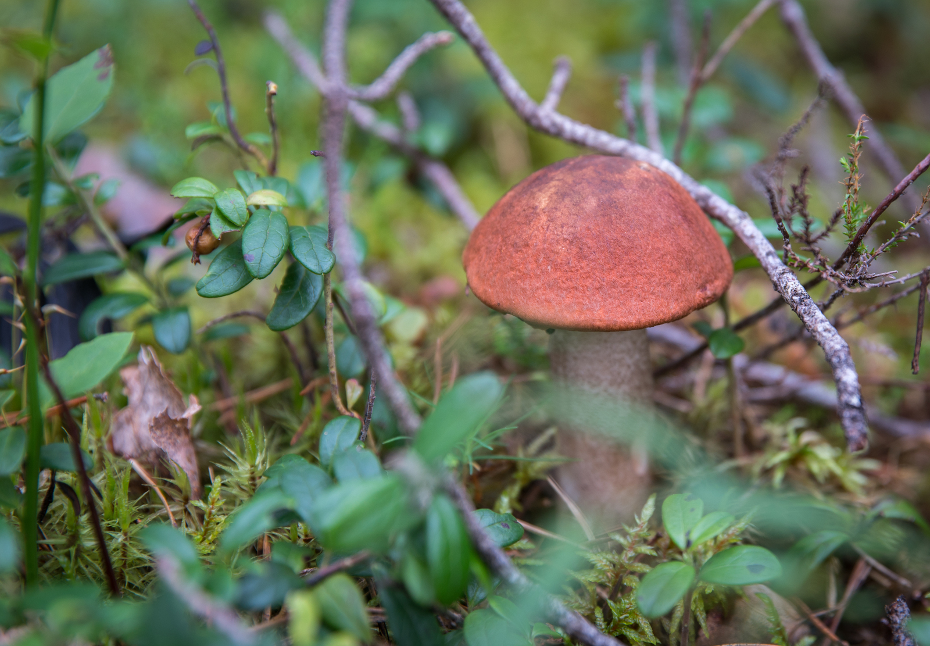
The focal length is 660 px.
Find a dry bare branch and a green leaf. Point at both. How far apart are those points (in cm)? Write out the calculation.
Dry bare branch: at (400, 67), depth ≈ 21.9 cm
Green leaf: at (447, 550), depth ≈ 12.4 cm
Offset in the image plane ≈ 12.9 cm
Depth offset = 21.9 − 12.4 = 9.5 cm
Total distance = √(offset in the image plane² + depth offset²) = √(12.9² + 9.5²) = 16.0 cm
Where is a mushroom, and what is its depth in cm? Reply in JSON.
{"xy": [599, 289], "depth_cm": 16.7}
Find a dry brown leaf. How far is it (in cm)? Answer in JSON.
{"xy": [154, 420], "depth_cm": 19.8}
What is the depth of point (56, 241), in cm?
23.2
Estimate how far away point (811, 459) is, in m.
0.235
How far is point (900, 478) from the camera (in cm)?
24.5
